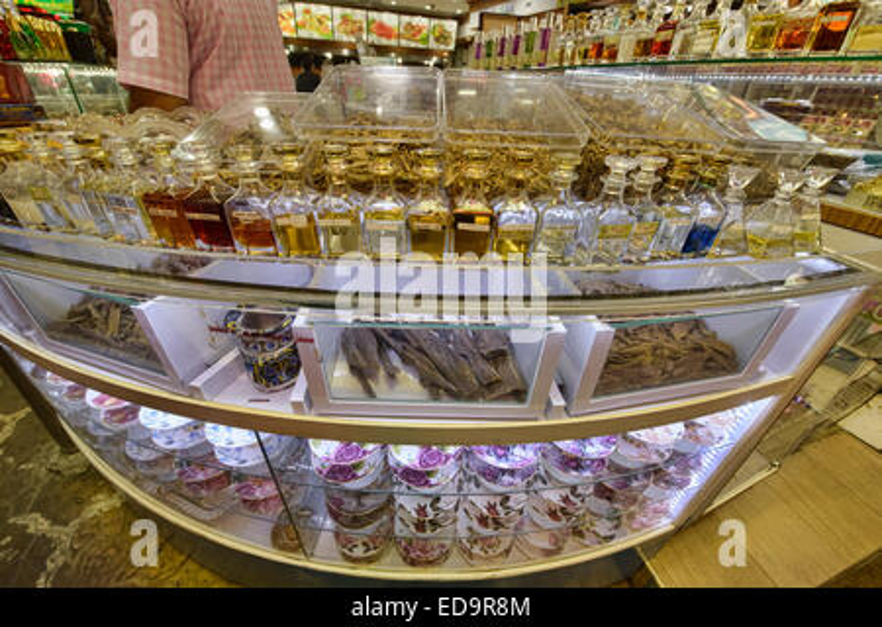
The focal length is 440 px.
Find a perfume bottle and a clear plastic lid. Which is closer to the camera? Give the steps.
Perfume bottle: at (430, 208), depth ≈ 58.2 cm
Clear plastic lid: at (681, 116), depth ≈ 80.3 cm
Comparison: 58.2 < 80.3
Answer: perfume bottle
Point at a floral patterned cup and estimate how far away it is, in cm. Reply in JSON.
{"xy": [345, 461], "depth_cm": 72.3}
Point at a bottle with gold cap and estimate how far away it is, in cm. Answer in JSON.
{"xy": [338, 208], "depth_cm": 58.4}
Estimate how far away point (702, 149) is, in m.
0.685
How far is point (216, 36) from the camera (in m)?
1.018
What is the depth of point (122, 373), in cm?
65.5
